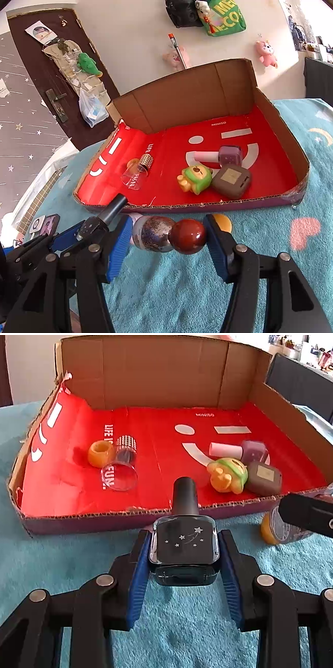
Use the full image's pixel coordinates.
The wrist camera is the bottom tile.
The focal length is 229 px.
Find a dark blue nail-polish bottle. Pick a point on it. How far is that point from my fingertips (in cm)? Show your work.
Where the fingertips would meet: pixel (183, 538), depth ≈ 13.1 cm
Dark blue nail-polish bottle: pixel (184, 544), depth ≈ 10.7 cm
Ahead = object depth − fingertip depth = 10.7 − 13.1 = -2.4 cm
Right of the fingertips ≈ 0.1 cm
Down from the fingertips ≈ -0.3 cm
Total distance = √(ahead² + right² + down²) = √((-2.4)² + 0.1² + (-0.3)²) = 2.4 cm
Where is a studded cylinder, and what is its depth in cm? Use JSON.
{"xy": [125, 448], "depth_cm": 26.0}
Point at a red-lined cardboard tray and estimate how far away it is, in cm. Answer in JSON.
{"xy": [97, 521], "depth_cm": 17.4}
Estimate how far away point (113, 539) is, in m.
0.199
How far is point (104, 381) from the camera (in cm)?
34.3
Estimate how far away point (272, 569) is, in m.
0.196
